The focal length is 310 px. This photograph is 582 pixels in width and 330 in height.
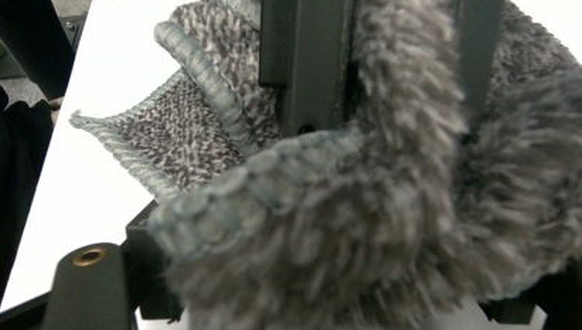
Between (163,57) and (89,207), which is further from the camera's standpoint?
(163,57)

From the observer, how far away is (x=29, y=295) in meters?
0.095

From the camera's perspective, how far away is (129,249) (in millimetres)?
60

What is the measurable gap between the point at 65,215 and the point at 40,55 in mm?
370

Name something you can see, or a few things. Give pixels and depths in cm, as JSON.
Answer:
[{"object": "thick fluffy ridge", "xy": [408, 136], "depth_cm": 4.7}]

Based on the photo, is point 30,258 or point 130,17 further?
point 130,17

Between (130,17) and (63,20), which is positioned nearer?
(130,17)

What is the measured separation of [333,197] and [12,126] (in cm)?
27.7

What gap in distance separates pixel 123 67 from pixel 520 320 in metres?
0.168

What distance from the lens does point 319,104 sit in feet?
0.170

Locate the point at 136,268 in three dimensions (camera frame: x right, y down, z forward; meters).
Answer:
(-0.031, 0.020, 0.061)

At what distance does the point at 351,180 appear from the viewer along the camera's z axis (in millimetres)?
48

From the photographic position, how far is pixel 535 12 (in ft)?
0.523

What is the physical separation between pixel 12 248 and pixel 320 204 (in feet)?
0.676

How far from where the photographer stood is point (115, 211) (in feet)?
0.357

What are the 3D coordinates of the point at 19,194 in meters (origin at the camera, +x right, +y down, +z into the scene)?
(-0.166, 0.018, 0.186)

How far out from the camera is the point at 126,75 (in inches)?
5.53

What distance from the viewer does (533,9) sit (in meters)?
0.160
